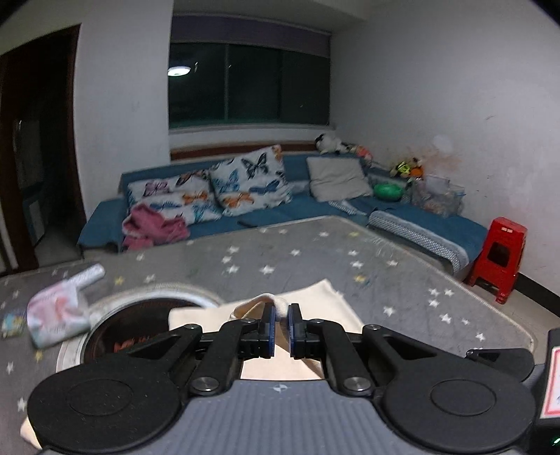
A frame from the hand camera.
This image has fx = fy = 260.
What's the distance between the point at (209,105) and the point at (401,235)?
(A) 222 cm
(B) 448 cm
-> A
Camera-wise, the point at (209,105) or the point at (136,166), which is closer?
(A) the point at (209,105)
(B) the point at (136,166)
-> B
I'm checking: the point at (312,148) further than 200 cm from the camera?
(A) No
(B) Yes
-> B
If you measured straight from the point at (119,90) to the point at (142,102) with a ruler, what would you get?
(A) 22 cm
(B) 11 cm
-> A
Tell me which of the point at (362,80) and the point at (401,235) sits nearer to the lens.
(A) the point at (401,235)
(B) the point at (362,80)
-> A
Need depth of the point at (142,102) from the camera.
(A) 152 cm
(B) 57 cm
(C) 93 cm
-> A
